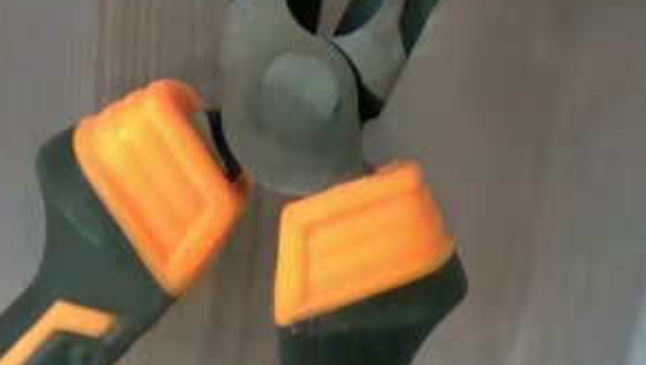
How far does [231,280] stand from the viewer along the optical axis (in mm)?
205

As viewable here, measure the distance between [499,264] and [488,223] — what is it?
14 millimetres

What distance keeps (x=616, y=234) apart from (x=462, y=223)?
5.0 centimetres

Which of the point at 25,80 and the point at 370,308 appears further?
the point at 25,80

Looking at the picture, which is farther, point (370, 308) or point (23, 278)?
point (23, 278)

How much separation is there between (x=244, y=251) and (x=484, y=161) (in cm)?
7.6

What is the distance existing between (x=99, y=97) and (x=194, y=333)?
0.07m

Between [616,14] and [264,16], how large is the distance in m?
0.16

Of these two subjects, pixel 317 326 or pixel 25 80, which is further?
pixel 25 80

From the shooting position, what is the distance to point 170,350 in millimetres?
206

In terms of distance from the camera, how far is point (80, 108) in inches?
7.79

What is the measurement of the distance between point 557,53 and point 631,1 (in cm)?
2.7

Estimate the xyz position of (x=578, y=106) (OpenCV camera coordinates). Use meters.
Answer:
(0.077, -0.023, 0.215)

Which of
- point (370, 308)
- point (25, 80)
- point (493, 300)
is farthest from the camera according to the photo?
point (493, 300)

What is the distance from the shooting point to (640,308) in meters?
0.22

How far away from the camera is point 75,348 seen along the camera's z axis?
7.4cm

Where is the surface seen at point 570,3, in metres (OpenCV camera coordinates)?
(0.073, -0.052, 0.212)

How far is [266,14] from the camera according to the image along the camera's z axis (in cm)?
8.6

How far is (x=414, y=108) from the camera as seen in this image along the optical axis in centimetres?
20.7

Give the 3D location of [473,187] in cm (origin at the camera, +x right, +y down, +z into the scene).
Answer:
(4.5, 0.2, 21.4)

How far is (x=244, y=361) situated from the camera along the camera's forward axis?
0.21 meters

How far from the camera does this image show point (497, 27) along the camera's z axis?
0.689 ft

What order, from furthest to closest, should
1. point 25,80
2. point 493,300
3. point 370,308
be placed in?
point 493,300
point 25,80
point 370,308
